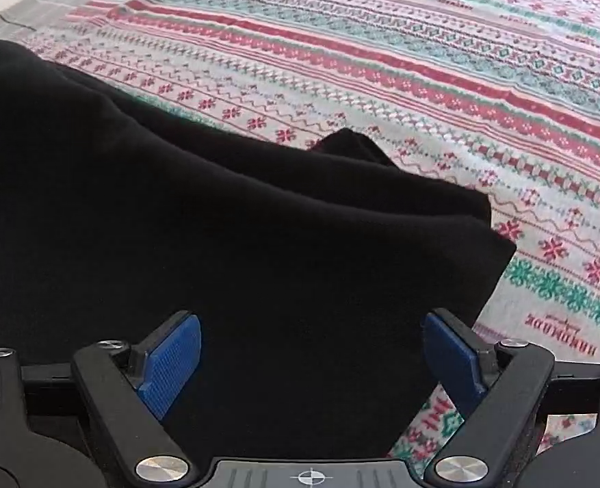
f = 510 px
Prompt: Camera-to-point at (283, 316) range? A rough figure will do. Reply in plain English.
Response: The picture puts the point at (283, 316) at a depth of 0.20 meters.

Prompt: What is the distance between the point at (458, 260) and the point at (577, 393), measured point to point? A rough figure will do. Reply in plain English.
Response: Taking depth into account, the point at (458, 260) and the point at (577, 393) are 0.13 meters apart.

Prompt: distance from the point at (235, 49) to the point at (282, 289)? A rough figure will do. Reply in plain English.
Response: The vector from the point at (235, 49) to the point at (282, 289) has a length of 0.32 meters.

Prompt: Out of the point at (235, 49) and the point at (458, 260), which one is the farther away? Reply in plain English.
Response: Between the point at (235, 49) and the point at (458, 260), the one lying at greater depth is the point at (235, 49).

Prompt: Which is more close to camera, the point at (577, 393) or the point at (403, 373)? Reply in plain English.
Response: Depth-wise, of the point at (577, 393) and the point at (403, 373), the nearer is the point at (577, 393).

